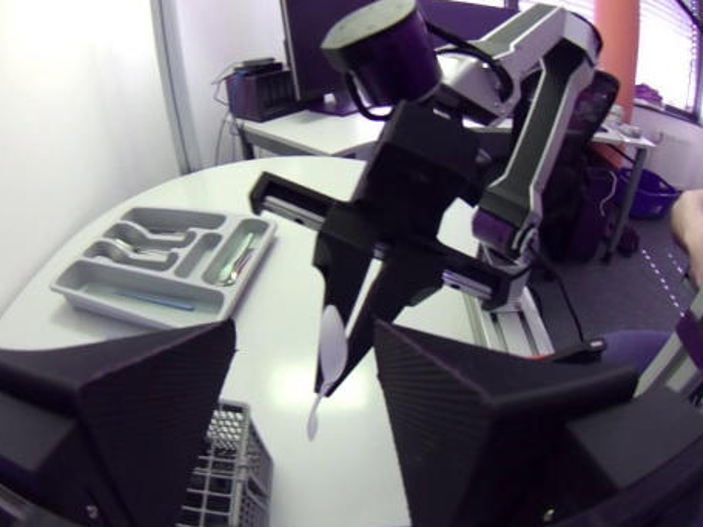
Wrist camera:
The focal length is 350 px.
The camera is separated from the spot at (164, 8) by 0.635 metres.
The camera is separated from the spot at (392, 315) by 0.171 metres.
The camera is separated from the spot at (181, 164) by 0.926 metres.
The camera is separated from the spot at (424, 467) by 0.067 metres.
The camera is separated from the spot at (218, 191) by 0.808 metres.
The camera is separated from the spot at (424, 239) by 0.183 metres.
